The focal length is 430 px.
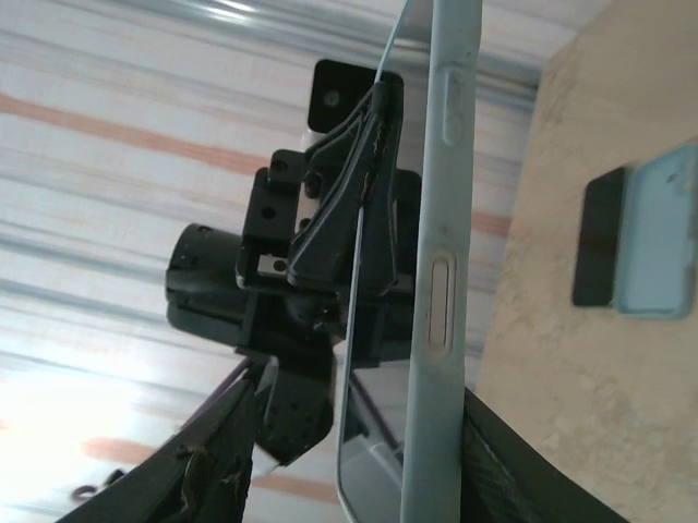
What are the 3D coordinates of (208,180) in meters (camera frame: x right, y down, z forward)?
(-0.237, -0.136, 0.740)

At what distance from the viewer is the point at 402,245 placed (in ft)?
0.583

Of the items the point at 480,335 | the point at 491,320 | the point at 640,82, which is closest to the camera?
the point at 640,82

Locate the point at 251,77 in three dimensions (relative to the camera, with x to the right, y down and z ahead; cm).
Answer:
(-16.6, -31.6, 74.6)

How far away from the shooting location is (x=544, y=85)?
69.6 cm

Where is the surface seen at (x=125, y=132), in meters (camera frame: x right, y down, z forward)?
(-0.379, -0.218, 0.733)

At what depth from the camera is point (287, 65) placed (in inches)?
29.51

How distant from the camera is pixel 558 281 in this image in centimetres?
52.4

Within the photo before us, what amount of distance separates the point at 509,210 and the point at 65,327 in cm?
79.4

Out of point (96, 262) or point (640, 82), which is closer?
point (640, 82)

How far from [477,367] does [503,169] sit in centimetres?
35.6

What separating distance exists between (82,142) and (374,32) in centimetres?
53.3

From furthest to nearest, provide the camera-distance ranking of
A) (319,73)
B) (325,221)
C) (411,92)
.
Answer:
1. (319,73)
2. (325,221)
3. (411,92)

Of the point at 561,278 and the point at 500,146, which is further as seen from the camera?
the point at 500,146

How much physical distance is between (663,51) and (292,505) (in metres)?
0.816

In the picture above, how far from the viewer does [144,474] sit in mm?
62

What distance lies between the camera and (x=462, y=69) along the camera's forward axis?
0.304 feet

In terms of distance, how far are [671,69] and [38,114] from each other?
0.898 m

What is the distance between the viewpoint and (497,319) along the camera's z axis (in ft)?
2.199

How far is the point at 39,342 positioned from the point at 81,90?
43.3 centimetres

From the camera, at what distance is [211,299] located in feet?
0.973

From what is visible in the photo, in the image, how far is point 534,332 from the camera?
21.70 inches

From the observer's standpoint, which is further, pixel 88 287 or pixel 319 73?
pixel 88 287
